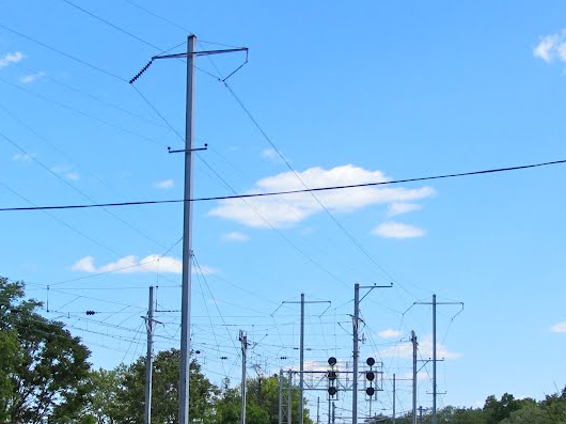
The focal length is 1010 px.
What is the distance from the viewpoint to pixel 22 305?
76.3 m

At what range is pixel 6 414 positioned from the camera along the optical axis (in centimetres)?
7078

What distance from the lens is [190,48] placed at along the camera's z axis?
39.6 meters

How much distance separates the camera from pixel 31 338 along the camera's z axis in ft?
249

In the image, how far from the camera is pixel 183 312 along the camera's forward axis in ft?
120

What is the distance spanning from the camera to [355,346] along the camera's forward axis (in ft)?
219

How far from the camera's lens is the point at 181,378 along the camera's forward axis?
35503mm

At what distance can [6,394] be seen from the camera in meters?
67.8

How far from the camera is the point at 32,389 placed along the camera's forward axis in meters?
75.1
